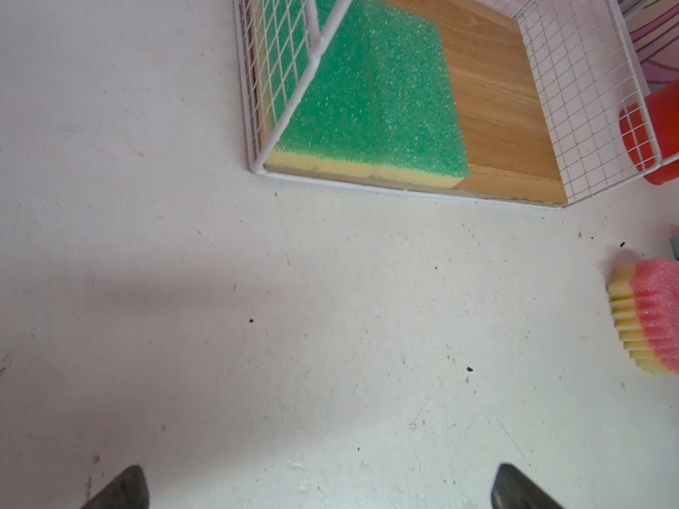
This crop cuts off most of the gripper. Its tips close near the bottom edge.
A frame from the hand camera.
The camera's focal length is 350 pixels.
[request] Is the pink sponge left or right of the gripper, and by how much?
[reply] Right 0.319m
[request] the depth at the pink sponge?
[reply] Approx. 0.320m
